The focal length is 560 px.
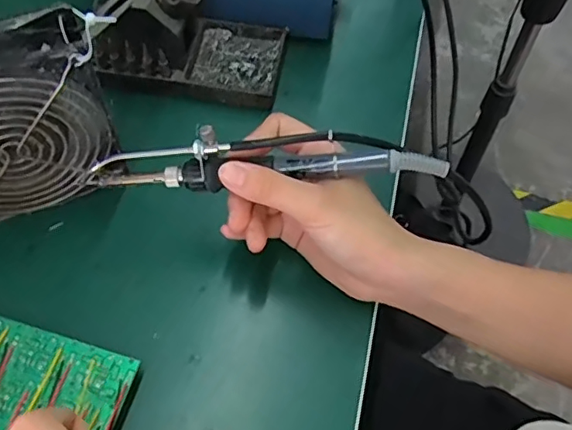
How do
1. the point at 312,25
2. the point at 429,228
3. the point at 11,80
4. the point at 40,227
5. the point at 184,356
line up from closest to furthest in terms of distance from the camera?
the point at 11,80, the point at 184,356, the point at 40,227, the point at 312,25, the point at 429,228

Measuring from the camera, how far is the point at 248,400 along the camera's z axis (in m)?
0.32

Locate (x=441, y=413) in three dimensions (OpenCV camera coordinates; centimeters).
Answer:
(13.7, 17.5, 50.7)

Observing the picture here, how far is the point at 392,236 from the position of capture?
31.1 centimetres

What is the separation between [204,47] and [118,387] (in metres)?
0.28

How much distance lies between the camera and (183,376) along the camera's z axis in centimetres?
32.0

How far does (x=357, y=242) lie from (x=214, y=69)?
0.21 m

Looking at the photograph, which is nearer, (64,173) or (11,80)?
(11,80)

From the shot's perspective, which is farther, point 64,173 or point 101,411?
point 64,173

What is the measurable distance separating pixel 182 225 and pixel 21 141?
0.354 ft

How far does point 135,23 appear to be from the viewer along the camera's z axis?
39.0 centimetres

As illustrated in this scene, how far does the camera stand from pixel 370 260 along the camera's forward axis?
12.20 inches

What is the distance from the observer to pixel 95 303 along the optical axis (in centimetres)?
33.5

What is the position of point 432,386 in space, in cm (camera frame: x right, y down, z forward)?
(13.1, 15.4, 51.5)

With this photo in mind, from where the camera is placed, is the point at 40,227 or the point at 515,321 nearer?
the point at 515,321

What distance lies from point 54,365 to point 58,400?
20 mm

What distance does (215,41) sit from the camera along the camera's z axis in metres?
0.46

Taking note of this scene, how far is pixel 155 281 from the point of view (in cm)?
34.6

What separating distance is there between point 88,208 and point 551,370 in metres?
0.31

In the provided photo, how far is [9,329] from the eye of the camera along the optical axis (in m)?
0.32

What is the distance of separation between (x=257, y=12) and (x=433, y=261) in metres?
0.25

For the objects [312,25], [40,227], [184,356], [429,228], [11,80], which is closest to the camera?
[11,80]

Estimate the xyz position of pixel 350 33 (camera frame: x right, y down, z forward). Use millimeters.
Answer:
(54, -154, 480)
